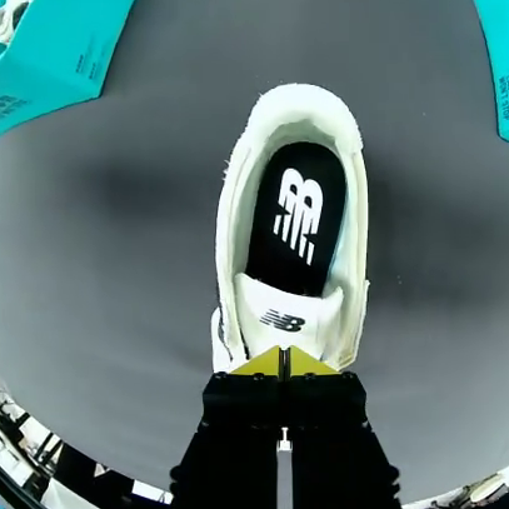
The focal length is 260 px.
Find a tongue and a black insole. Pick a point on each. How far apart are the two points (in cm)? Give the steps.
Tongue: pixel (282, 318), depth: about 11.7 cm
Black insole: pixel (300, 199), depth: about 16.7 cm
Gap in the image plane: about 6.5 cm
Depth gap = 16.7 - 11.7 = 5.0 cm
Distance = sqrt(gap in the image plane^2 + depth gap^2) = sqrt(6.5^2 + 5.0^2) = 8.2 cm
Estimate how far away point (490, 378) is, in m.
0.24
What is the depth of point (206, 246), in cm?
21.8
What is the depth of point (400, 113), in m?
0.19
